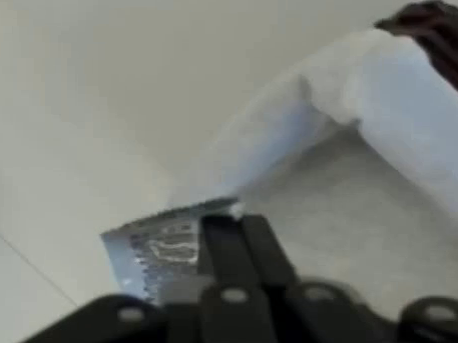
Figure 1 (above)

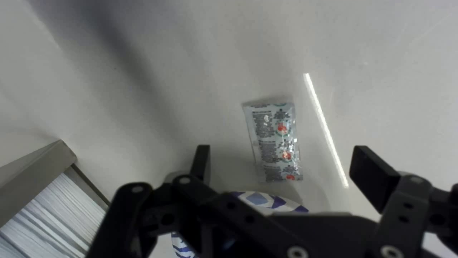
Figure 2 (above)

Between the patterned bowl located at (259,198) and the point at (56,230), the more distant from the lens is the point at (56,230).
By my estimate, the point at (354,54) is 169 millimeters from the camera.
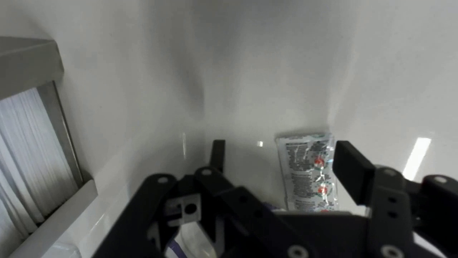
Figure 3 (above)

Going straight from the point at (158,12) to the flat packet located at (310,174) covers 148 millimeters.
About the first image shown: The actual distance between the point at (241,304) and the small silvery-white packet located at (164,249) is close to 52 millimeters.
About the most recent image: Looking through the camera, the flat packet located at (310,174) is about 190 millimeters away.
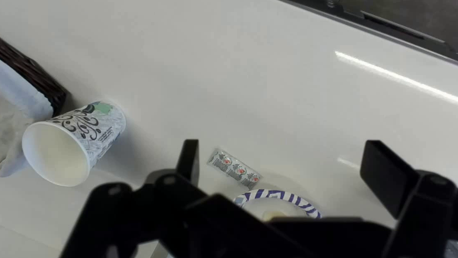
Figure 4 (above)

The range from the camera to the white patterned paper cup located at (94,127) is 377 millimeters.
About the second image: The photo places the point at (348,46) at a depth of 167 millimeters.
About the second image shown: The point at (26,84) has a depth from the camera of 228 millimeters.
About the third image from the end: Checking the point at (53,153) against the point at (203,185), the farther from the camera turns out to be the point at (53,153).
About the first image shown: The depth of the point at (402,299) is 362 millimeters.
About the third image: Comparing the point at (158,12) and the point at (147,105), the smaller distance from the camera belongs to the point at (158,12).
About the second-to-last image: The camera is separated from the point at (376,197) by 95 millimeters.
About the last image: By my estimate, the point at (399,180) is 129 millimeters from the camera.
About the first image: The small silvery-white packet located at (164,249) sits 175 millimeters from the camera.
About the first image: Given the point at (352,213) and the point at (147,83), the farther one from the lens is the point at (147,83).
